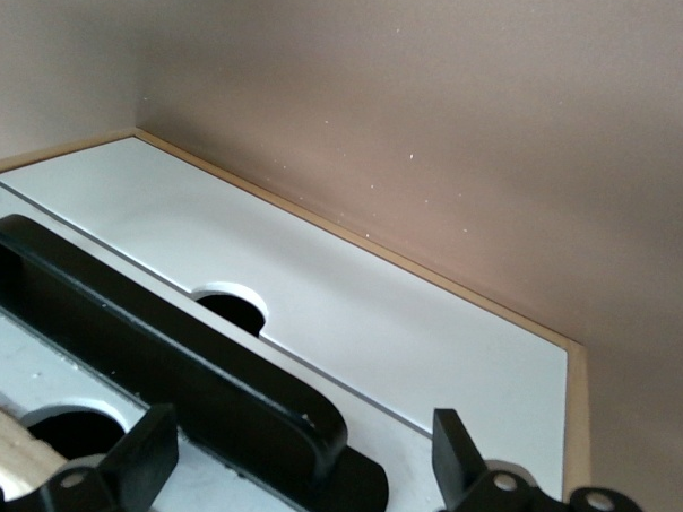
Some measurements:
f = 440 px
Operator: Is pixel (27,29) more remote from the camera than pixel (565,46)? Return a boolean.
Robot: True
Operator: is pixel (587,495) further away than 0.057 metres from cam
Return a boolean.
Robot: True
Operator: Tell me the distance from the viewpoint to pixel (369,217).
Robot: 0.274 metres.
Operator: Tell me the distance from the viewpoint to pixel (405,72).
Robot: 0.226 metres.
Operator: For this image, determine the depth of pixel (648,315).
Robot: 0.227 metres.
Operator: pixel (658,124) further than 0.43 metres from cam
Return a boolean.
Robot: False
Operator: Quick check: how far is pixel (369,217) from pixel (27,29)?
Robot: 0.300 metres.
